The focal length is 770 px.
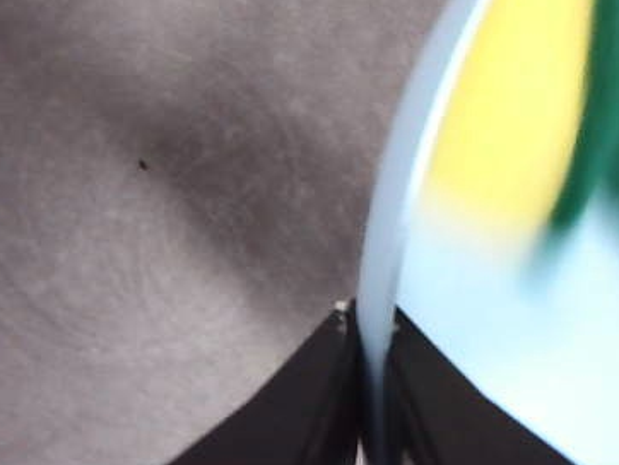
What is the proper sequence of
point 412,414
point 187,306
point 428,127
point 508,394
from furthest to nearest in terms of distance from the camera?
1. point 187,306
2. point 508,394
3. point 428,127
4. point 412,414

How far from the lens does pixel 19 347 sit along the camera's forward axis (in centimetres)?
27.9

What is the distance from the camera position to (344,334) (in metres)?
0.117

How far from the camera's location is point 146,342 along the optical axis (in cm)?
29.0

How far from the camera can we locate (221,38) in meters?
0.311

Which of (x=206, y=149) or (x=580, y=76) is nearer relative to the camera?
(x=580, y=76)

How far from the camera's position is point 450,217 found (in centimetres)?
14.9

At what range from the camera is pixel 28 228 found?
28.6 centimetres

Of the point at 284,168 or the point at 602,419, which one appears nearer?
the point at 602,419

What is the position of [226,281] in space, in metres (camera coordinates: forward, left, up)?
(0.300, 0.031, -0.018)

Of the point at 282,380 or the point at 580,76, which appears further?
the point at 580,76

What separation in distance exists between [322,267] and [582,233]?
0.152 metres

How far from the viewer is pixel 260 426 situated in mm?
92

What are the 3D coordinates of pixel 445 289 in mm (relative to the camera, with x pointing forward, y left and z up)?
(149, -26, -11)

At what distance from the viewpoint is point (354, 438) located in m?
0.117

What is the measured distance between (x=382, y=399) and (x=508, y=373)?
0.056 metres

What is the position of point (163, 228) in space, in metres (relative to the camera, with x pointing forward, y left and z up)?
(0.297, 0.055, 0.002)

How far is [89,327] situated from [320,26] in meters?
0.149

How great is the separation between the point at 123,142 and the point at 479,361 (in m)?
0.188

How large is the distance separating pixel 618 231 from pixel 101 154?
0.637ft

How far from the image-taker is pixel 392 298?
11.7 centimetres

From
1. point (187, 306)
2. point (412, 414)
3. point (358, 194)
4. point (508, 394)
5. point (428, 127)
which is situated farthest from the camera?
point (358, 194)

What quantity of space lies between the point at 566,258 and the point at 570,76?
0.040 m
